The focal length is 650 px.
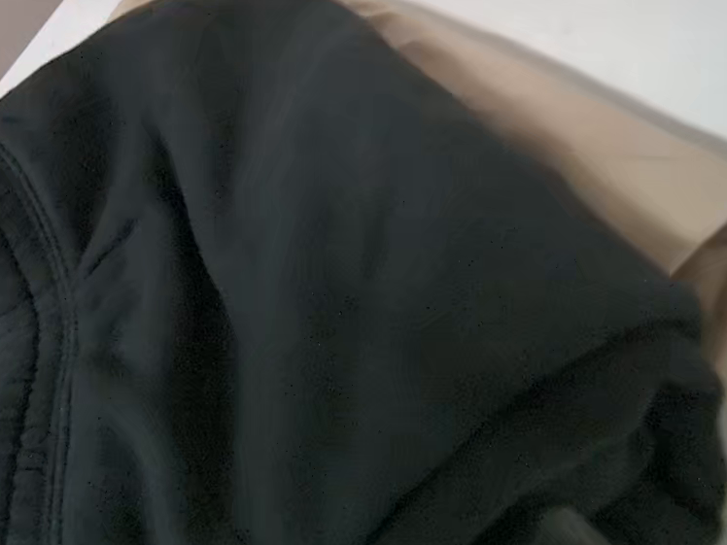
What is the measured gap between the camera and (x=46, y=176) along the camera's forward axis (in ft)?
0.736

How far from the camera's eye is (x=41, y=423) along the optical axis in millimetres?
191

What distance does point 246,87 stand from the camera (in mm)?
230

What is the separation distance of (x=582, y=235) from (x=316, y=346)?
71 millimetres

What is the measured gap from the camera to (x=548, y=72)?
10.53 inches

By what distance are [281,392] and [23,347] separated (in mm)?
97

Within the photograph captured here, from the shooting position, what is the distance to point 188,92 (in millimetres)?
228

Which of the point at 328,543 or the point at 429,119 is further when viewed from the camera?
the point at 429,119

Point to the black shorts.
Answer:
(293, 303)

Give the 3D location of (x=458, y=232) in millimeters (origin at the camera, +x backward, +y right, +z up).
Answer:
(-175, 23, 11)

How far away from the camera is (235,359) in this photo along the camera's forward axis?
18.7 centimetres

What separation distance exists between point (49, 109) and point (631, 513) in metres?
0.223

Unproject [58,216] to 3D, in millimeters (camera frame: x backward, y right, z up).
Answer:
(-221, -109, 19)

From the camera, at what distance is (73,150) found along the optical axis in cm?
23.1

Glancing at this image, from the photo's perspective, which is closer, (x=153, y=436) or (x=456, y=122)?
(x=153, y=436)

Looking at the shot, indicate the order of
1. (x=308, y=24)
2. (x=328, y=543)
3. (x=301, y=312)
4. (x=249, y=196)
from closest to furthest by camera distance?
(x=328, y=543)
(x=301, y=312)
(x=249, y=196)
(x=308, y=24)

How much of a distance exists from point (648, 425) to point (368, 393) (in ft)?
0.218

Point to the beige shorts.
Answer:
[594,160]

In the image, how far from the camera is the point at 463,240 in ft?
0.569
